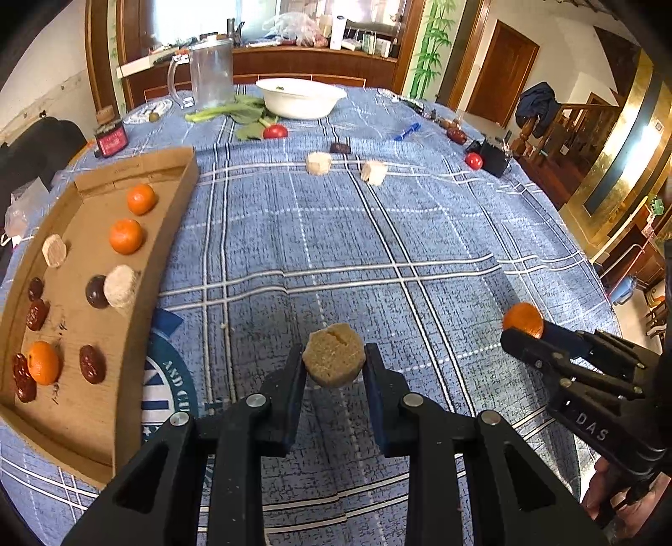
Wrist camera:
As far as I can tell, the surface at <236, 344> is 157 mm from the camera.
The segment joining the surface at <390, 64> and the surface at <477, 118> has a length of 4091 mm.
The camera is separated from the surface at <263, 290> by 178 mm.
As far as I can tell, the surface at <195, 396> is 133 mm from the camera.
How much farther the surface at <524, 117> is than the surface at <390, 64> from the camera: 1179 mm.
